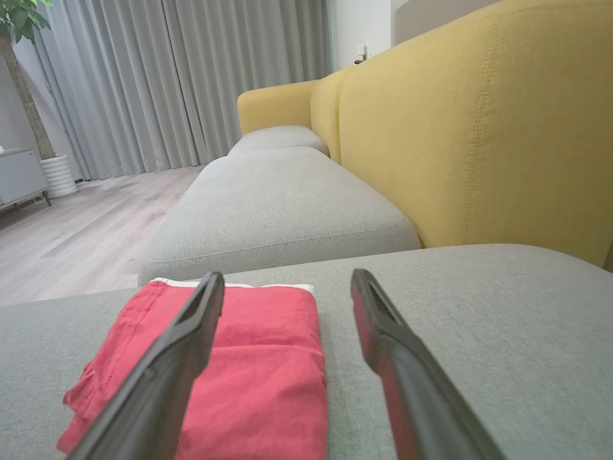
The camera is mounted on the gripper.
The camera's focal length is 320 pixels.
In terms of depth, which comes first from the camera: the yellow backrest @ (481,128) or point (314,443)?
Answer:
Going with point (314,443).
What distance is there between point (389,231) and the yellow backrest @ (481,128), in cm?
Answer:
Around 22.2 cm.
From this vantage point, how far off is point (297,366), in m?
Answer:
Estimated at 0.192 m.
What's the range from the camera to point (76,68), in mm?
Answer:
Looks like 3083 mm.
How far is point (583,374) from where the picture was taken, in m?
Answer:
Maybe 0.220 m.
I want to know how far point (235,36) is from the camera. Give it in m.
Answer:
I'd estimate 3.158 m.
